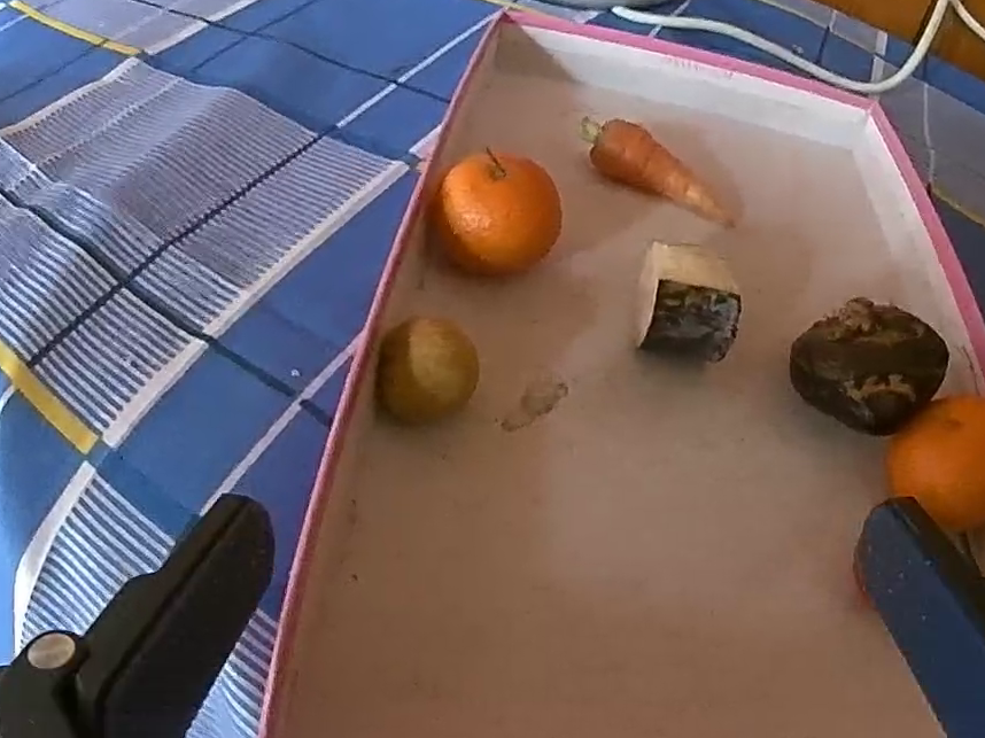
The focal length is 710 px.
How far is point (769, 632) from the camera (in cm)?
15.4
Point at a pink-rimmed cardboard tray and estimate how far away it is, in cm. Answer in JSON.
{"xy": [599, 618], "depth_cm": 15.1}
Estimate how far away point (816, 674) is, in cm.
14.7
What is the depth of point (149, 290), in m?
0.191
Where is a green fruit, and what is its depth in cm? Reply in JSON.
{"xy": [427, 359], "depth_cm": 16.5}
